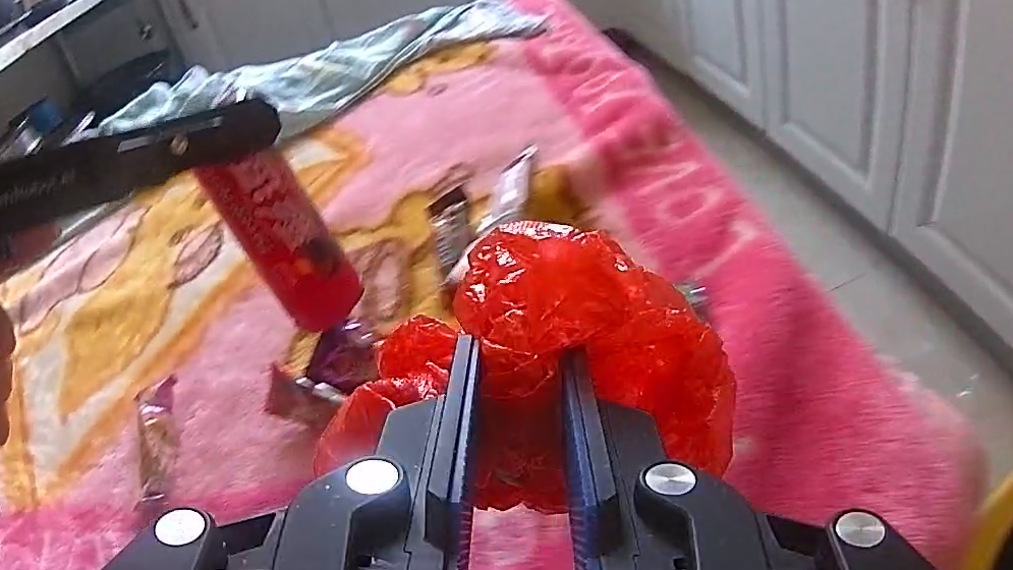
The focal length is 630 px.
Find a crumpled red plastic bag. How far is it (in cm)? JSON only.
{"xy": [597, 340], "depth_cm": 11.6}
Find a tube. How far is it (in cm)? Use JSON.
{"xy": [281, 238], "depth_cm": 21.2}
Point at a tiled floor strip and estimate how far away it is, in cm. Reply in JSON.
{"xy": [810, 197], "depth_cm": 118.8}
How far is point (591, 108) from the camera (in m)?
0.51
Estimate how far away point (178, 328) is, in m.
0.40
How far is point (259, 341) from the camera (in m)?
0.37
